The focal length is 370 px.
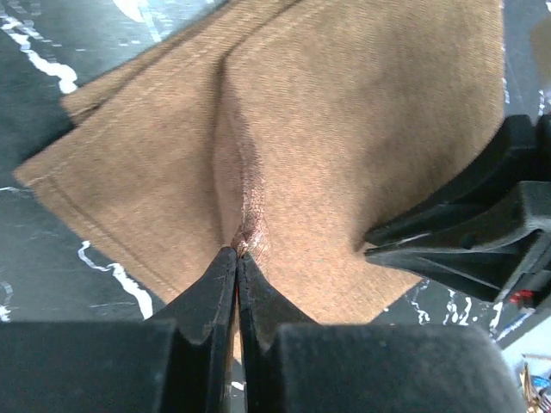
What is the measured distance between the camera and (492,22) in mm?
235

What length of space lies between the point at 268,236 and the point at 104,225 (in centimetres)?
9.3

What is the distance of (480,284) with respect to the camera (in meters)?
0.24

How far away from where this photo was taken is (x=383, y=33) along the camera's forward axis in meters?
0.20

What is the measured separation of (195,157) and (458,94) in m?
0.17

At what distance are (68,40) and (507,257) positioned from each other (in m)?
0.23

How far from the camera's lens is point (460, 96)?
0.24 m

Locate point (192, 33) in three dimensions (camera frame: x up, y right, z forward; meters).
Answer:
(0.074, -0.036, 0.156)

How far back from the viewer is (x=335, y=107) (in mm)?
206

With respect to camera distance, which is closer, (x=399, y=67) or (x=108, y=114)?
(x=108, y=114)

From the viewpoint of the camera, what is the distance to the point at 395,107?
0.743 ft

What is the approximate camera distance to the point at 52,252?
0.558 feet

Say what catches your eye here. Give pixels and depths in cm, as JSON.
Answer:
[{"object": "napkin", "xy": [331, 112], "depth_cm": 20.6}]

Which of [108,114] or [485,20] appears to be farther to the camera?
[485,20]

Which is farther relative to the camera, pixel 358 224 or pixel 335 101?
pixel 358 224

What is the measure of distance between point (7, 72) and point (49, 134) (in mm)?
27

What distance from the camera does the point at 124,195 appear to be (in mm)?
174

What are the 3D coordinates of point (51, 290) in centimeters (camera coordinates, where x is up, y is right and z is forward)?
(-4.3, -11.4, 17.8)
